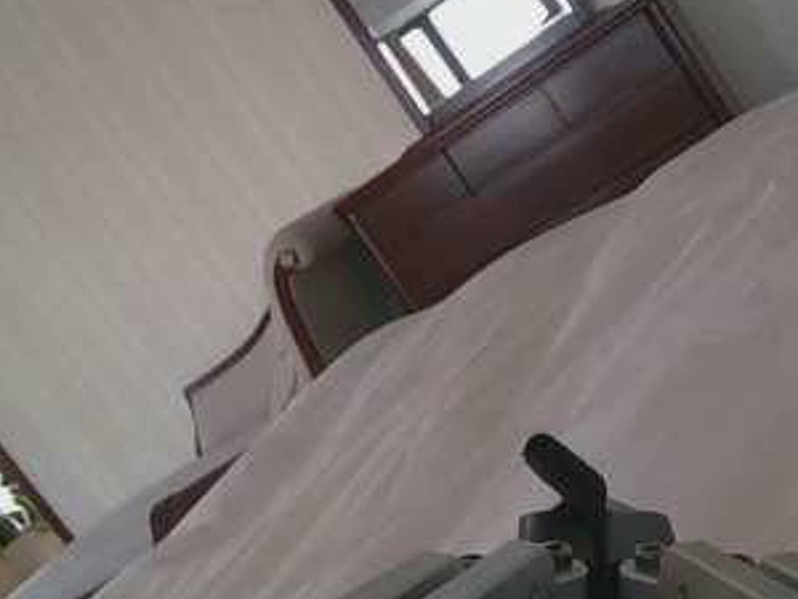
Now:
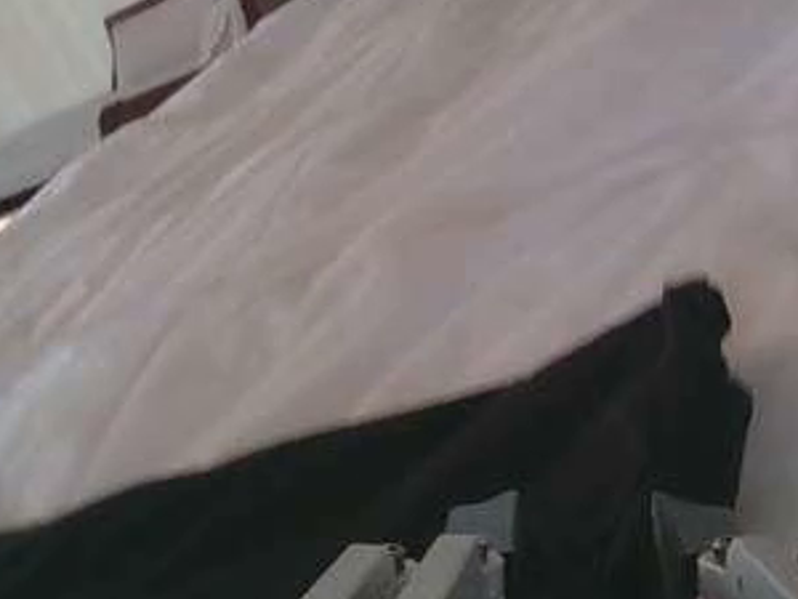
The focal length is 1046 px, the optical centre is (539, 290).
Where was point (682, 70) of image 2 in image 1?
[705, 490]
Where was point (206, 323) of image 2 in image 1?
out of view
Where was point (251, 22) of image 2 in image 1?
[315, 372]
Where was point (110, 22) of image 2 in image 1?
[189, 392]
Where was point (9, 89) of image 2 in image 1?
[101, 472]
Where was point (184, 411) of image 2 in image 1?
out of view
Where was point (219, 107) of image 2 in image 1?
[226, 527]
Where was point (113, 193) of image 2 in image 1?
out of view
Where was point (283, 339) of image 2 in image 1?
out of view
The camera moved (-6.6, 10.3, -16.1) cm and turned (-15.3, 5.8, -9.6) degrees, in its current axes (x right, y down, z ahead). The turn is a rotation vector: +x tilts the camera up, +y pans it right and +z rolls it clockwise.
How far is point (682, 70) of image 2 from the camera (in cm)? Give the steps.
Match in image 1: (705, 490)
Lens distortion: small
Without the rotation = (705, 490) rotated by (15.3, -5.8, 9.6) degrees = (584, 224)
Shift in y = 224 - 70 = 154 px
Pixels from centre = 224 - 290 = -66 px
Depth = (focal length × move down - pixels from centre × move ahead) / shift = (1046 × 10.3 - (-66) × (-16.1)) / 154 = (10773.8 - 1062.6) / 154 = 9711.2 / 154 = 63.1 cm
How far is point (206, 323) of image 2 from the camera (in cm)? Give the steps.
Match in image 1: out of view, so can't triangulate
Depth ≈ 56.6 cm
